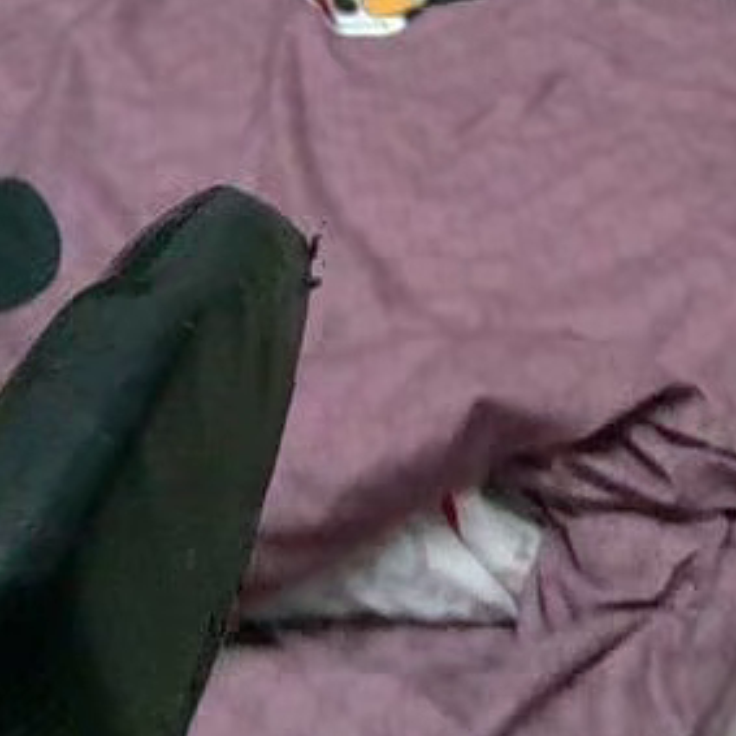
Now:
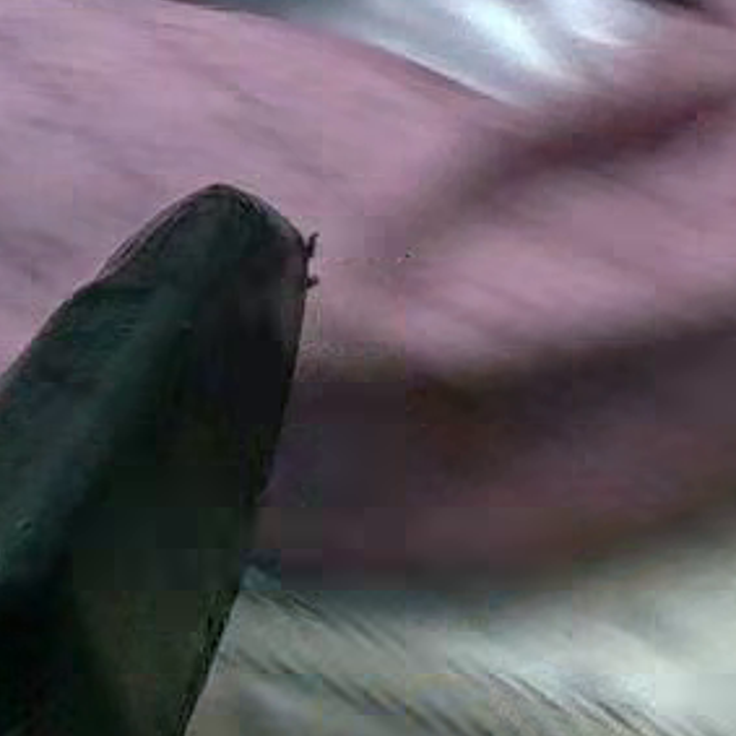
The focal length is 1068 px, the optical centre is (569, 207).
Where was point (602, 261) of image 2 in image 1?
out of view
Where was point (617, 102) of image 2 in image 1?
[546, 686]
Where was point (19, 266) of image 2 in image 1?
out of view
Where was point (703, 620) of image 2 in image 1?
out of view
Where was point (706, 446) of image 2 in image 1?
out of view
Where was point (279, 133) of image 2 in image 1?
out of view
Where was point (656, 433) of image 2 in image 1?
out of view
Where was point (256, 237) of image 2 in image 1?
on the gripper
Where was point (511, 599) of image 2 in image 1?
out of view
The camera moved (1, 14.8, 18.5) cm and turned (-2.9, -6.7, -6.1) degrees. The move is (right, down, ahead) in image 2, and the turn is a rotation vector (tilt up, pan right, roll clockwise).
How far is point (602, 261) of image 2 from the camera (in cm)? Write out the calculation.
Match in image 1: out of view, so can't triangulate
Depth: about 13.8 cm
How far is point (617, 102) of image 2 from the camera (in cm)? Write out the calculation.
Match in image 1: (546, 686)
Lens distortion: small
Without the rotation = (546, 686) rotated by (2.9, 6.7, 6.1) degrees = (623, 625)
Disparity in y = 625 - 102 = 523 px
Pixels from centre = 625 - 207 = 418 px
Depth = (focal length * move down - pixels from centre * move ahead) / disparity = (1068 * 14.8 - 418 * 18.5) / 523 = (15806.4 - 7733) / 523 = 8073.4 / 523 = 15.4 cm
